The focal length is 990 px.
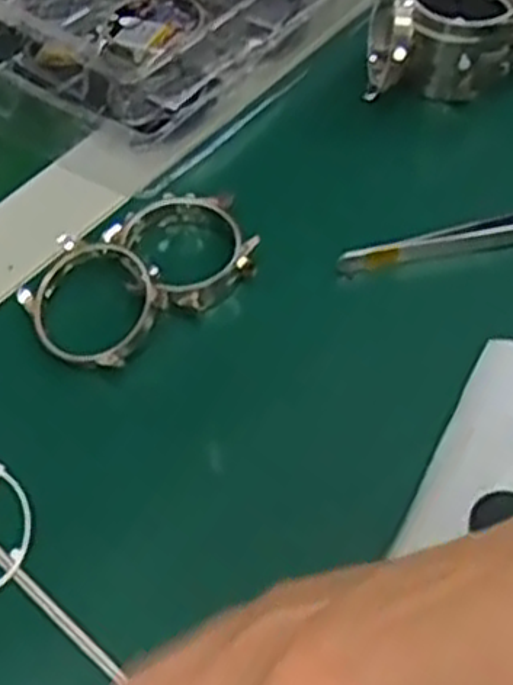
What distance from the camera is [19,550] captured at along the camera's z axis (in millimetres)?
310

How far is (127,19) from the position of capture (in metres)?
0.43

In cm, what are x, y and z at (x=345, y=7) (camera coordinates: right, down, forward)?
(4.4, -16.2, 46.8)

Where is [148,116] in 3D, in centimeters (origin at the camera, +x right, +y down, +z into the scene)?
(-4.5, -9.5, 40.8)

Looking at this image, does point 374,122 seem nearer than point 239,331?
No

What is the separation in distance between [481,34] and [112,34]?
0.16m

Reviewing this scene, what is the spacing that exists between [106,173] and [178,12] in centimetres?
8.7

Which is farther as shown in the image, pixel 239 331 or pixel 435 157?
pixel 435 157

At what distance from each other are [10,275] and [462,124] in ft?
0.68

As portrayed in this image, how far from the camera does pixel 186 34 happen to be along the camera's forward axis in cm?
42.1

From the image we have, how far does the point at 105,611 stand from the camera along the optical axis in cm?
34.7

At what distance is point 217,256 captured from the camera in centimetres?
38.6

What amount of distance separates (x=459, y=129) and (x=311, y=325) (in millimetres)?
125

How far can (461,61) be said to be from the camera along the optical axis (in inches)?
15.79

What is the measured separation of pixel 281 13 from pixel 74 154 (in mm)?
126

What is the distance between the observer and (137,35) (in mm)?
418

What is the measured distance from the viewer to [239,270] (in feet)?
1.20

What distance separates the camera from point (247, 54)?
436mm

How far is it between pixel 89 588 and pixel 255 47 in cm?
24.1

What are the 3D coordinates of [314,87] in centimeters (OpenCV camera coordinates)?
(2.7, -11.5, 44.2)
